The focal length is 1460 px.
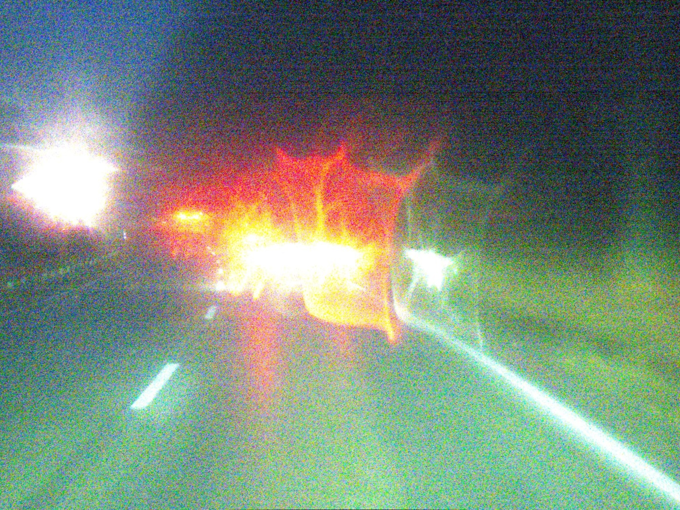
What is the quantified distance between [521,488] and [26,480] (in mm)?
3080

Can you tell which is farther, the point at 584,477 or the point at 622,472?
the point at 622,472

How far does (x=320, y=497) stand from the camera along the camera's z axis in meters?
8.56

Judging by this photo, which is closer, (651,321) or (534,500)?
(534,500)

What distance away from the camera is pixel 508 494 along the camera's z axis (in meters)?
8.67

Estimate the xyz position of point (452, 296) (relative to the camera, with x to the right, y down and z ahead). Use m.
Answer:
(2.33, 0.84, 30.13)

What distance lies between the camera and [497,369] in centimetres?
1608

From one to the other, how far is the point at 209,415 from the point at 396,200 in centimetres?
5085

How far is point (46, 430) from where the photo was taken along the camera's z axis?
1115 centimetres

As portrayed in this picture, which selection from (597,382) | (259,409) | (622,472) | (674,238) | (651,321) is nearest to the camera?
(622,472)

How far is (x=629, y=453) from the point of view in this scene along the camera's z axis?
1005 cm

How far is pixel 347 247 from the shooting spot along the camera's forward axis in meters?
27.9

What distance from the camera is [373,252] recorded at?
27908 millimetres

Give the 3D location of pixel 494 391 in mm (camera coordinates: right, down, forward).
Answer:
(1501, 1320, 14200)

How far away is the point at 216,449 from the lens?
1031 cm

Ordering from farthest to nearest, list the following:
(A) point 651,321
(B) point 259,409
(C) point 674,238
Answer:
(C) point 674,238 → (A) point 651,321 → (B) point 259,409

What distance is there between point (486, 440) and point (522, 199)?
32.1 meters

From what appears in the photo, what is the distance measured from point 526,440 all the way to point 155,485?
3242 mm

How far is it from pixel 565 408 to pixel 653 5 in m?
12.6

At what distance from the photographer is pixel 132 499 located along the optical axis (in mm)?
8526

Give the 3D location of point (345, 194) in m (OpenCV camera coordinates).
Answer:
(0.10, -1.15, 28.01)

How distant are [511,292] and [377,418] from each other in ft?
54.7

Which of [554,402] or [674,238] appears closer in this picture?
[554,402]
